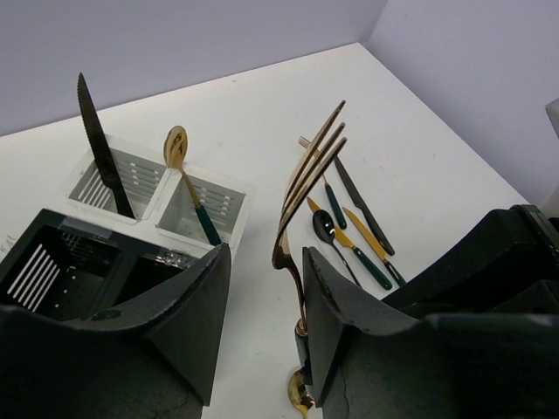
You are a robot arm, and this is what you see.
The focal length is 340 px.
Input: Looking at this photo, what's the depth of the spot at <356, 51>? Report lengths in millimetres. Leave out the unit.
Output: 861
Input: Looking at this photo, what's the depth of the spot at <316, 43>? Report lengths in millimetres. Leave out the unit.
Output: 779
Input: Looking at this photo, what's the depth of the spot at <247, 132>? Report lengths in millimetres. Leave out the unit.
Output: 621
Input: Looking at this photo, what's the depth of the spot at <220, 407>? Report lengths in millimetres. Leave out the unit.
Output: 395
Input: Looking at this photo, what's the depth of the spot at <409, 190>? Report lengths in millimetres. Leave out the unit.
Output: 661
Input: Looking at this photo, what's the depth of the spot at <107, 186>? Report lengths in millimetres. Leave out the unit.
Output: 382
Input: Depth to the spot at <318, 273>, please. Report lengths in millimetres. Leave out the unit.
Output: 107
